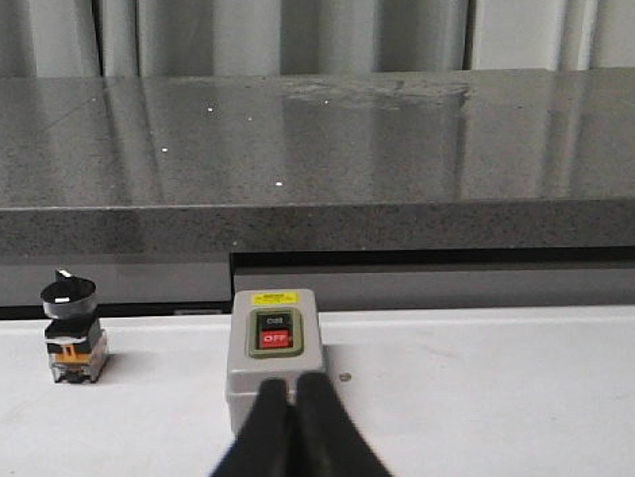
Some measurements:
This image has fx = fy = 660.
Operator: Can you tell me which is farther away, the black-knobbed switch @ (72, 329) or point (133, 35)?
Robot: point (133, 35)
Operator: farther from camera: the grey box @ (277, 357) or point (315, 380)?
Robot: the grey box @ (277, 357)
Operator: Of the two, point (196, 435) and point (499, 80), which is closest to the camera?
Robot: point (196, 435)
